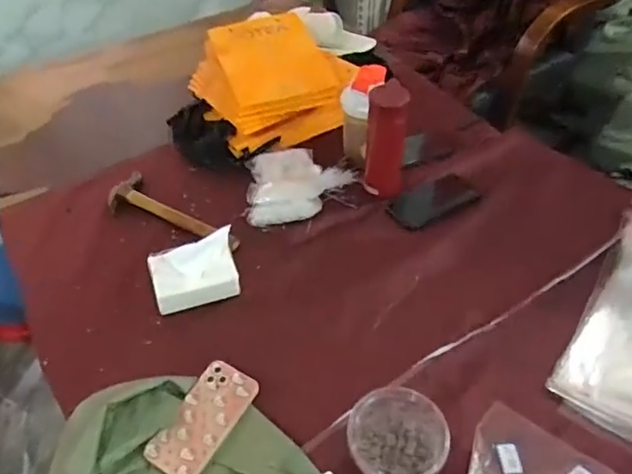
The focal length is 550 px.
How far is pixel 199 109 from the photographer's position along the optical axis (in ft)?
3.638

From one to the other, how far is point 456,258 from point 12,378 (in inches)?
47.72

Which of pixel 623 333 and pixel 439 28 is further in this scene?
pixel 439 28

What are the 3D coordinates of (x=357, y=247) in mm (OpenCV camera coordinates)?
(69, 18, 931)

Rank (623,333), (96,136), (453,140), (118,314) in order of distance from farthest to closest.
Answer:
(96,136)
(453,140)
(118,314)
(623,333)

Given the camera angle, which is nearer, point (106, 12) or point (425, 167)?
point (425, 167)

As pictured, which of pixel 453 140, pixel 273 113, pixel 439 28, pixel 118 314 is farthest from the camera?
pixel 439 28

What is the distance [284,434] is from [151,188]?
0.539 metres

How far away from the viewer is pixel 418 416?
0.676 meters

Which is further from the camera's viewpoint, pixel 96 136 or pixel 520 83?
pixel 520 83

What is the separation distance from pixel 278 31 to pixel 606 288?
78.3cm

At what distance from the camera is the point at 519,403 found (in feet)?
2.428

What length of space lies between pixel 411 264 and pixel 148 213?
472 mm

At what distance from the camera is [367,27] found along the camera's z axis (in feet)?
6.094

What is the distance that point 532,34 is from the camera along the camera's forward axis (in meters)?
1.494

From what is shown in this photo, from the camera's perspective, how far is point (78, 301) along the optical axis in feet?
2.921

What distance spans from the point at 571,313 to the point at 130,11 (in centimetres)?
172.1

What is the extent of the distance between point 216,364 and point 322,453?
192 millimetres

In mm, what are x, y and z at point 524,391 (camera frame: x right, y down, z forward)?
(274, 203, 745)

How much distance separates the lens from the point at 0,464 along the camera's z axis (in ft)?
4.201

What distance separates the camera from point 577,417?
72.1cm

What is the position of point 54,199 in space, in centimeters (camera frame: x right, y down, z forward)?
(-48.7, -7.0, 101.3)

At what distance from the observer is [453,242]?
0.930 metres
